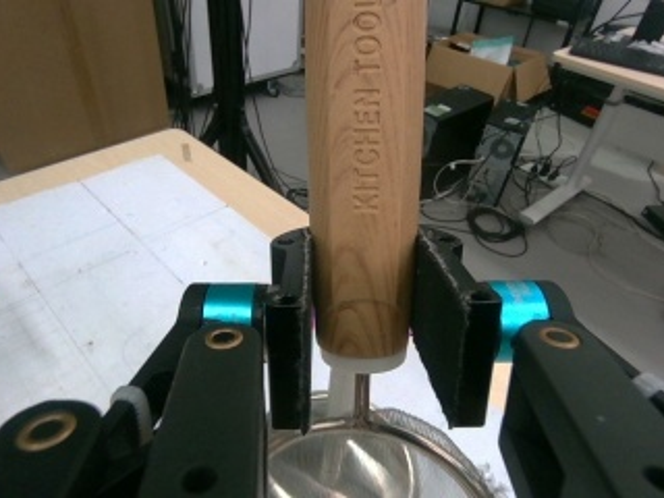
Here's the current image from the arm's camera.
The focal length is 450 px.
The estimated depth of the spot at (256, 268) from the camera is 0.55 meters.
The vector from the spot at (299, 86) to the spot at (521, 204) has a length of 1.48 meters.
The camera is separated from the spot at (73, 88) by 1.76 meters.
